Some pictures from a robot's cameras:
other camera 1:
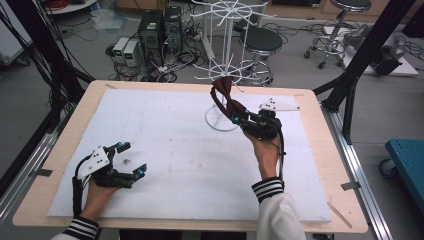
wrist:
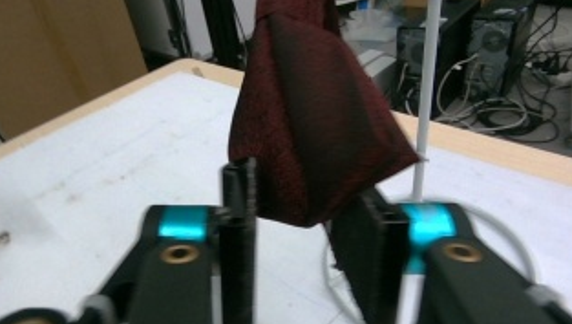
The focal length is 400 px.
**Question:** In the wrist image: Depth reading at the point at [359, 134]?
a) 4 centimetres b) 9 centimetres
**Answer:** b

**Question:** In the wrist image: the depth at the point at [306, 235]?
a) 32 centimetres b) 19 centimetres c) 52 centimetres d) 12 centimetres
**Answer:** a

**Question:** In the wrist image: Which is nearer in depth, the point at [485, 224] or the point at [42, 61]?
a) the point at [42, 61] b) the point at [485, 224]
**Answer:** b

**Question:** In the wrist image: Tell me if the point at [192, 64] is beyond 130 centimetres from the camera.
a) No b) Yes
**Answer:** a

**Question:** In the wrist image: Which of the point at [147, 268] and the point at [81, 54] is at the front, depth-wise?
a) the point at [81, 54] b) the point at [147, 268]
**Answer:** b

